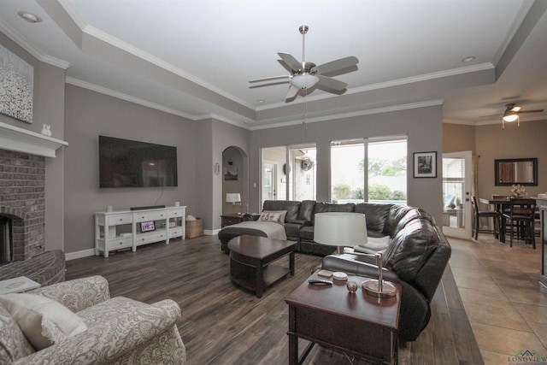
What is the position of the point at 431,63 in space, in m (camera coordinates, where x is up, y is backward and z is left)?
(1.98, -4.11, -2.63)

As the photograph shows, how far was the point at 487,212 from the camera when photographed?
589 centimetres

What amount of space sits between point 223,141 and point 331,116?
9.20ft

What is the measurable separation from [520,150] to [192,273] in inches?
327

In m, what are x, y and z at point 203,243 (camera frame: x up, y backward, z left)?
(-1.30, -5.28, 1.49)

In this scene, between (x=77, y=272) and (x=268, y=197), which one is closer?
(x=77, y=272)

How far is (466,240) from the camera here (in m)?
5.71

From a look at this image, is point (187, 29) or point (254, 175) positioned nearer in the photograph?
point (187, 29)

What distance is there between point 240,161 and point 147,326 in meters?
6.48

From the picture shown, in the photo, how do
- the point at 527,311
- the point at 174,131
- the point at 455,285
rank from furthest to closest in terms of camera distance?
1. the point at 174,131
2. the point at 455,285
3. the point at 527,311

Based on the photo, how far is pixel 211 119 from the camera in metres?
6.06

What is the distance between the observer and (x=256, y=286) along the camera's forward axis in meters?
2.83

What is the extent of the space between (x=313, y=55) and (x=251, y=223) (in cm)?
308

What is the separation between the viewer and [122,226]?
4.84m

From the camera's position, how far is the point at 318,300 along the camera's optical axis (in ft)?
5.04

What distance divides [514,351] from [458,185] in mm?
5076

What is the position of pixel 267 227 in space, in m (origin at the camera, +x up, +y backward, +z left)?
(-0.82, -4.46, 0.10)

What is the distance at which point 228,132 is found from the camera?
6.55 m

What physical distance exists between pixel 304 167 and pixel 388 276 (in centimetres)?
542

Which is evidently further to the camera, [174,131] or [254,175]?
[254,175]

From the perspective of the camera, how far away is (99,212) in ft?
14.4

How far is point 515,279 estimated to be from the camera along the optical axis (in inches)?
130

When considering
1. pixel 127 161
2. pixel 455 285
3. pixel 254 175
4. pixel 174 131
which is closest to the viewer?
pixel 455 285
